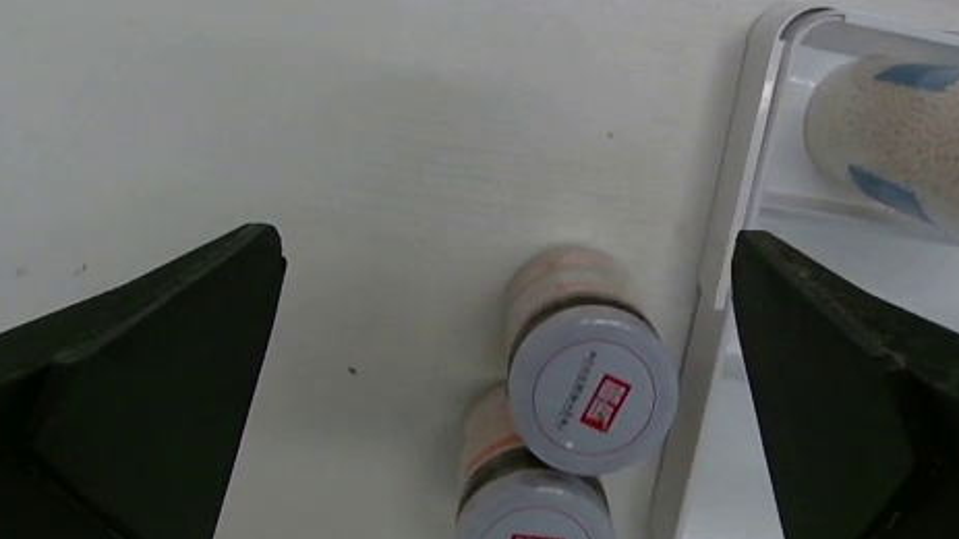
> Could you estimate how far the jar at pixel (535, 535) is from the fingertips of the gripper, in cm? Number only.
19.3
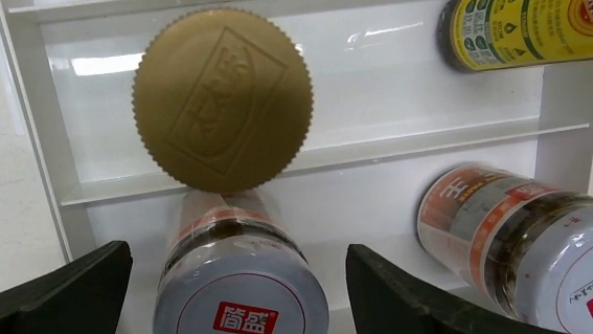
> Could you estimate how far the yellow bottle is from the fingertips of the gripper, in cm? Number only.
14.5
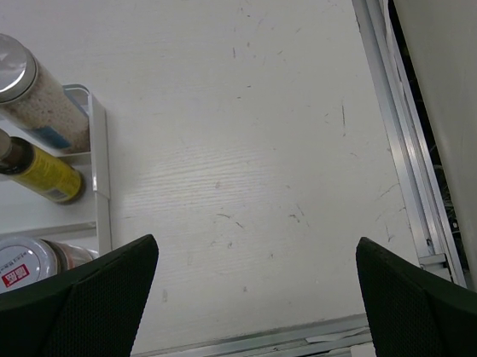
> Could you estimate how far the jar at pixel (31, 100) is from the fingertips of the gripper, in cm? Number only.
26.2
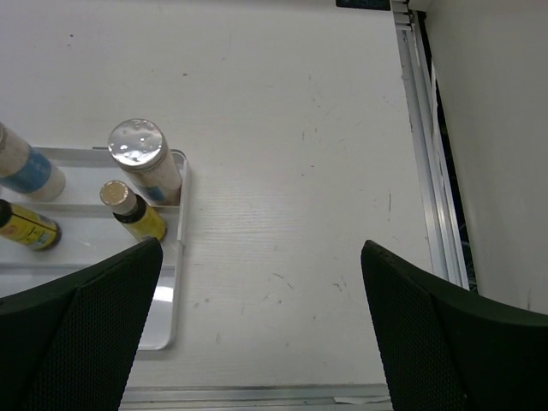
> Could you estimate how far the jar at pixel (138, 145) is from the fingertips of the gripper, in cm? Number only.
25.7
